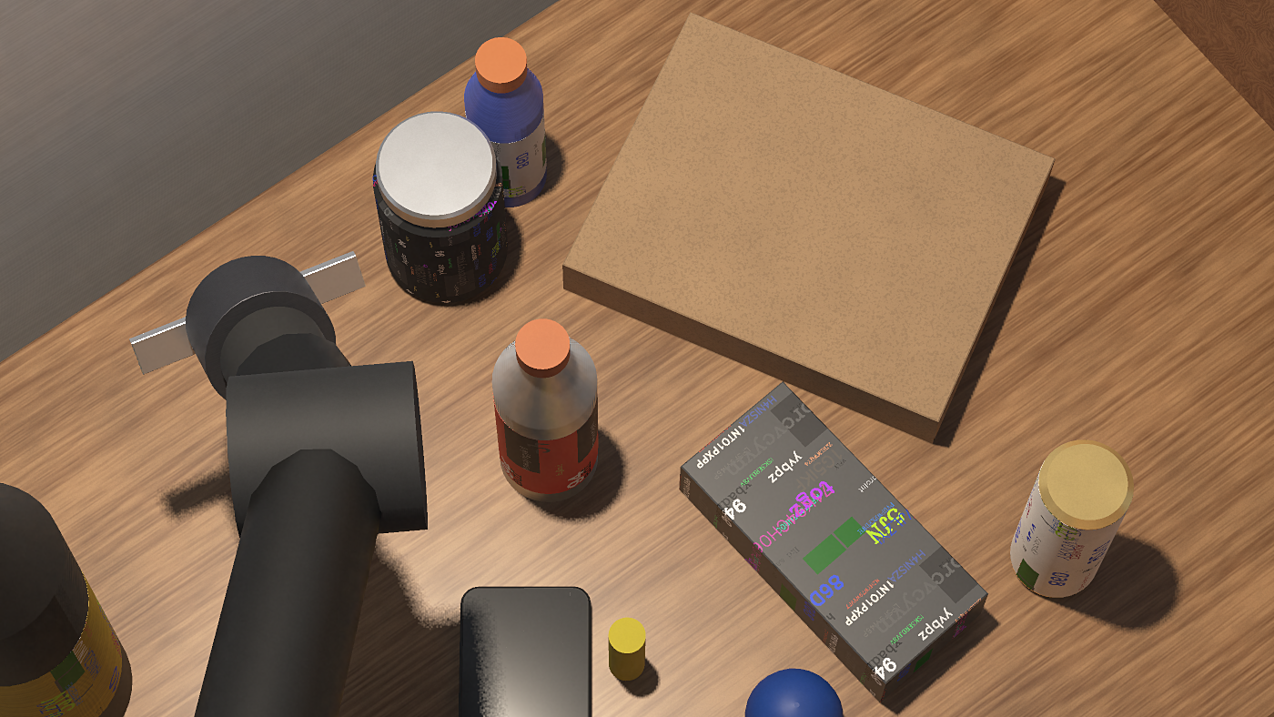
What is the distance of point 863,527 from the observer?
67.38 inches

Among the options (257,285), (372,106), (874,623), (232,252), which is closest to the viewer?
(257,285)

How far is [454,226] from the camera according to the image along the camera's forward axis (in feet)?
5.610

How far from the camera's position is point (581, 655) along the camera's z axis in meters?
1.715

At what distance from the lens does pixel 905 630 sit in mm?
1688

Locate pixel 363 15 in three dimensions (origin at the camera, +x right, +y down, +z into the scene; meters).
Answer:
(-0.183, -0.230, 1.960)

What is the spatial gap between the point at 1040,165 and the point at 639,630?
39.3 centimetres

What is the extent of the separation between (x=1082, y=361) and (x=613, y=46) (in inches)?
14.19

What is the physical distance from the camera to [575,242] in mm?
1782

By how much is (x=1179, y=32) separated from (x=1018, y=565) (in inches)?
15.25

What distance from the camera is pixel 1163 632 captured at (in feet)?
5.683

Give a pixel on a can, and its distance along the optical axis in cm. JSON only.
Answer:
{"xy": [1071, 518], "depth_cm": 161.8}

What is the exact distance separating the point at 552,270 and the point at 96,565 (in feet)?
1.086

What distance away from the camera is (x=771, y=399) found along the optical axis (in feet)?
5.712

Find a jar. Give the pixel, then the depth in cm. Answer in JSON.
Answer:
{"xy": [440, 207], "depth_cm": 169.7}

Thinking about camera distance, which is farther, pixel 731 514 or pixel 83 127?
pixel 83 127

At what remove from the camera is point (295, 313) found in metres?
1.540

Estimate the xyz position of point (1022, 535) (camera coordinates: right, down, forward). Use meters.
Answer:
(0.223, 0.102, 1.696)

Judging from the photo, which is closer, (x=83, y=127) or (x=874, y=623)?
(x=874, y=623)
